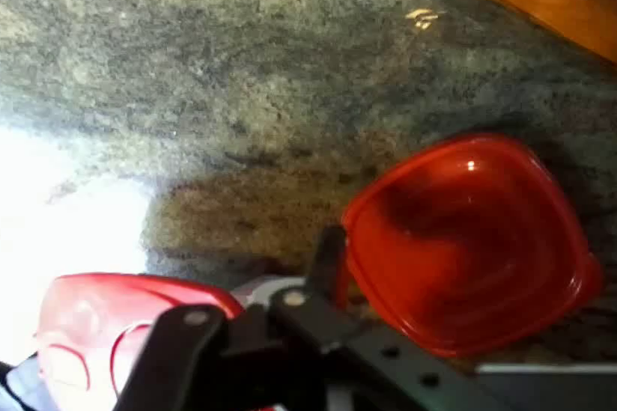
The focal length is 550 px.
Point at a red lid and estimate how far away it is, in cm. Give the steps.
Pixel: (472, 263)
Edge pixels: (371, 305), (561, 192)
Span in the image = √((561 - 371)² + (305 - 192)²) = 221 px
Real span ≈ 15.7 cm
Distance = focal length × real span / span in the image = 550 × 15.7 / 221 = 39.1 cm
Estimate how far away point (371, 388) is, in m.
0.09
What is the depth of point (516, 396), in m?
0.09
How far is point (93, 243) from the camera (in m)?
0.46
